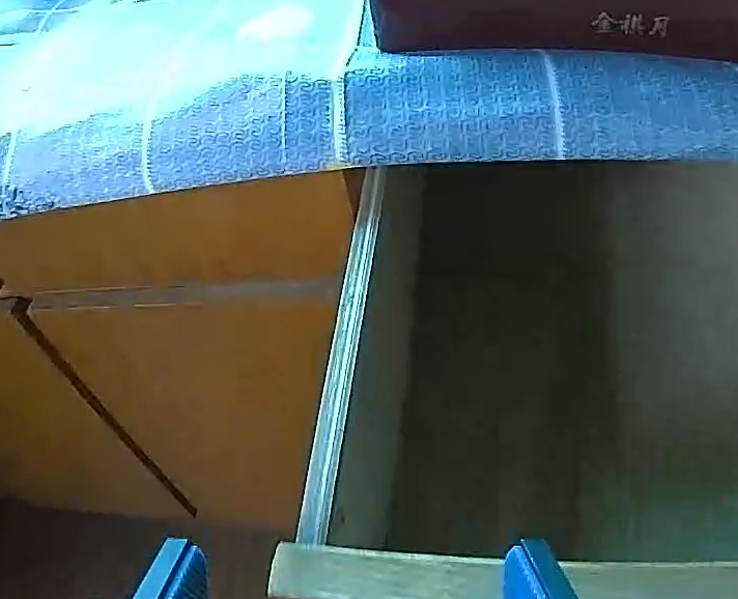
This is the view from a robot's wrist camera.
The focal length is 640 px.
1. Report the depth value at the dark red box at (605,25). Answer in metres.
Approximately 0.288 m.
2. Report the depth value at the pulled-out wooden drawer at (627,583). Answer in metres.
Approximately 0.175 m.
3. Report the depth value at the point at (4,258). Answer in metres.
Approximately 0.460 m.
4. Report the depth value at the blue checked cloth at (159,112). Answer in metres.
Approximately 0.328 m.
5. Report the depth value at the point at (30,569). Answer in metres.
Approximately 0.859 m.
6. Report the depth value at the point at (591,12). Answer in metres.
Approximately 0.285 m.
